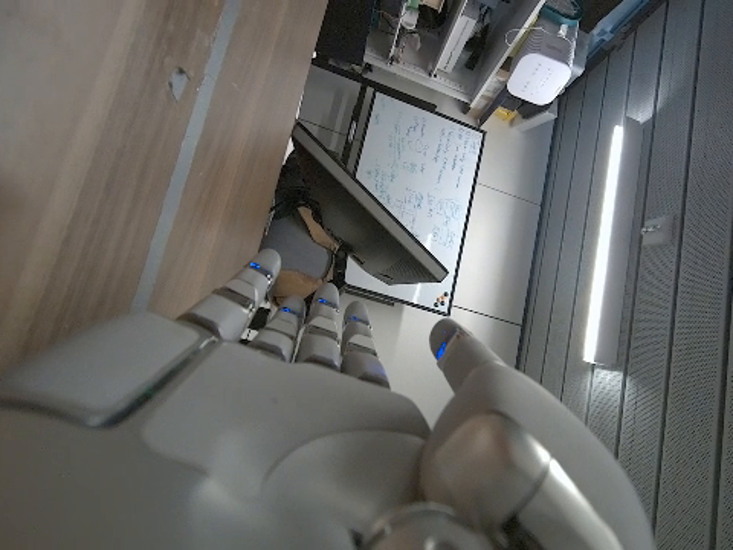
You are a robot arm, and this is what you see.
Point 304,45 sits 0.46 m from the camera.
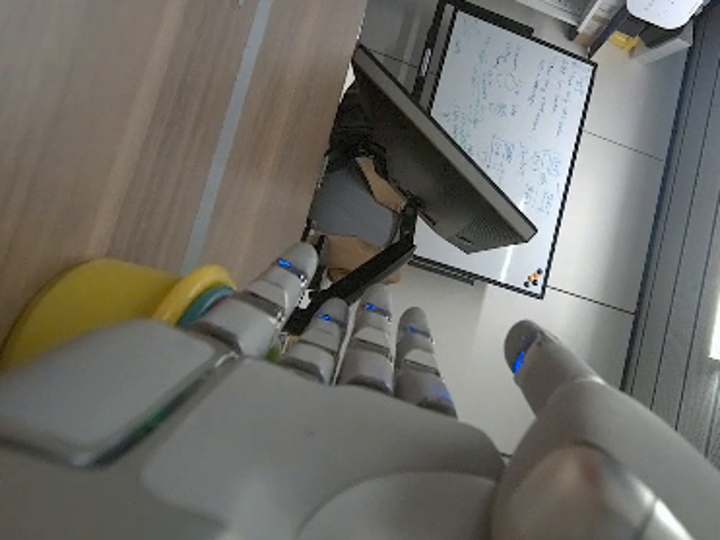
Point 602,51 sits 2.32 m from the camera.
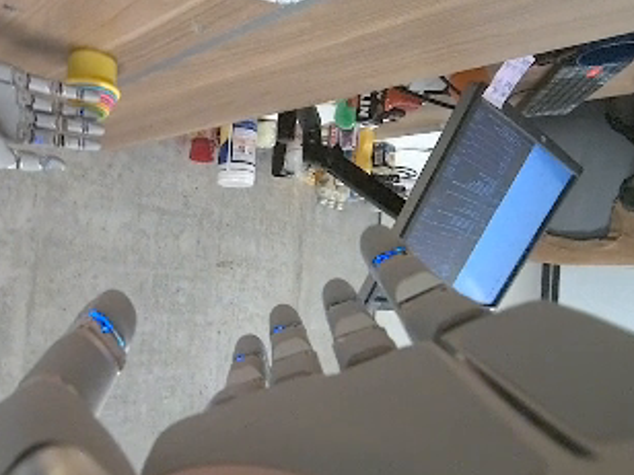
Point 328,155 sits 1.14 m from the camera.
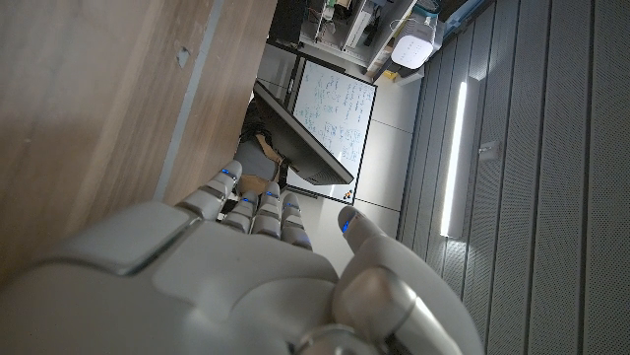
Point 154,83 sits 0.16 m from the camera.
